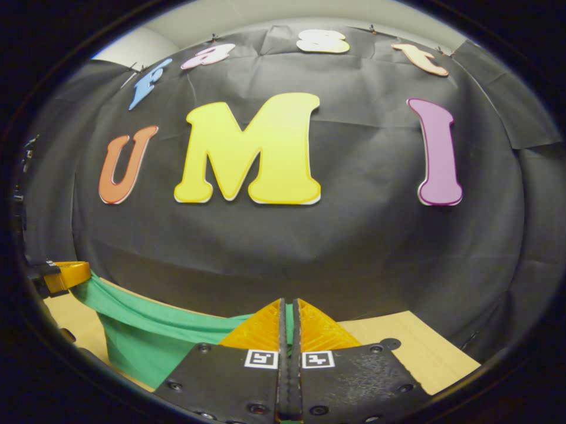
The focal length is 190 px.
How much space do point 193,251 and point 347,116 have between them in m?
0.503

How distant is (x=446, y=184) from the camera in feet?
1.003

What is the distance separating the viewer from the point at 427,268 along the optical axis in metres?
0.354

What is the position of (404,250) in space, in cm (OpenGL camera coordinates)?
(27.2, -9.7, -35.1)

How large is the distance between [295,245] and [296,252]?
0.015 meters

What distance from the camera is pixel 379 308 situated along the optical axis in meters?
0.393

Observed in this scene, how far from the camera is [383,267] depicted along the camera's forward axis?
14.25 inches

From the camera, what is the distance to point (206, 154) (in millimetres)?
407

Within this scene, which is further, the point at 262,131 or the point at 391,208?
the point at 262,131

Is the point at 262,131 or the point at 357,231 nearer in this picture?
the point at 357,231

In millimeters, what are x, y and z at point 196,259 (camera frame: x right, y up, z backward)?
(-202, -123, -390)

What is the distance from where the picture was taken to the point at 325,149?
37.3 centimetres

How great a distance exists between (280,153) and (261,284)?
324 millimetres

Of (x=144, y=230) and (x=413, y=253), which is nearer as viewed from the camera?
(x=413, y=253)

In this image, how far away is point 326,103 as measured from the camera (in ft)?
1.248

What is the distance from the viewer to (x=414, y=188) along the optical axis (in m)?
0.328

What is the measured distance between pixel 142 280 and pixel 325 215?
552 millimetres
